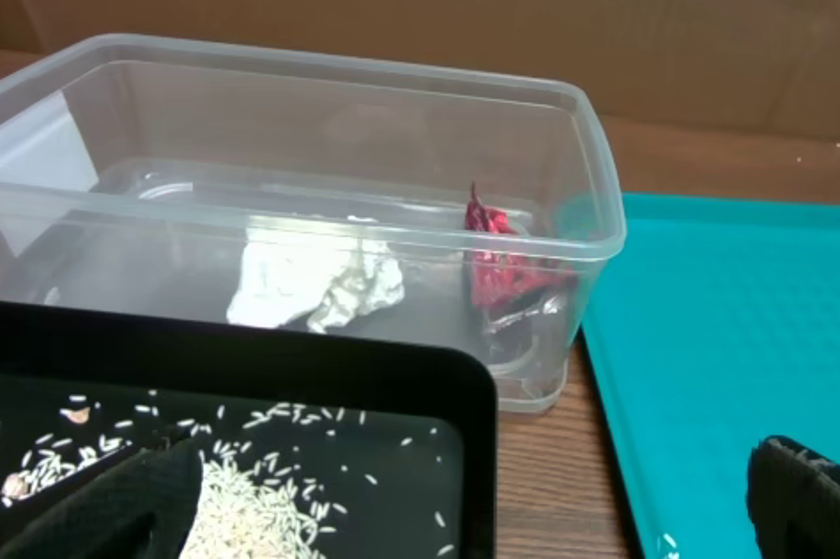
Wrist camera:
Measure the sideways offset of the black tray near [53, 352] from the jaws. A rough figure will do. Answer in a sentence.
I need to move sideways to line up with the black tray near [53, 352], and the move is 198 mm left.
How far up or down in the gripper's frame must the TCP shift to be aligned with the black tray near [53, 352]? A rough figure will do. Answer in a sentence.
The gripper's vertical error to the black tray near [53, 352], expressed in its own frame, is 86 mm down.
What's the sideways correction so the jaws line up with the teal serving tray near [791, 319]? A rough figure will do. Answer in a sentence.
Lining my fingers up with the teal serving tray near [791, 319] takes a sideways move of 204 mm right.
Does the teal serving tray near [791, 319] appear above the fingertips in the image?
Yes.
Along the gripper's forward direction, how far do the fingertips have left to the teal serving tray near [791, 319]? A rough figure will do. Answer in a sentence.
In the gripper's forward direction, the gap from the tips to the teal serving tray near [791, 319] measures 245 mm.
